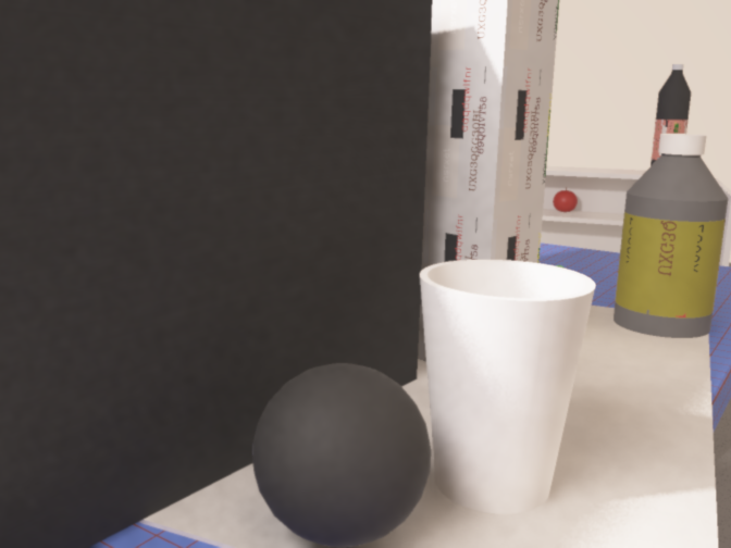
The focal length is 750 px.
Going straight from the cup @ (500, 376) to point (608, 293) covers 417 mm.
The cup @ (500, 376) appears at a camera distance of 287 mm.
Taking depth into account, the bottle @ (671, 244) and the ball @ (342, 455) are 363 mm apart.
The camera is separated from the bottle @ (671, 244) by 528 mm.
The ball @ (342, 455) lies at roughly 250 mm from the camera.
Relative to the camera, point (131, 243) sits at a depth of 270 mm.
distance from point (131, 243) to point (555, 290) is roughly 178 mm
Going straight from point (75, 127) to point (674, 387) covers 362 mm.
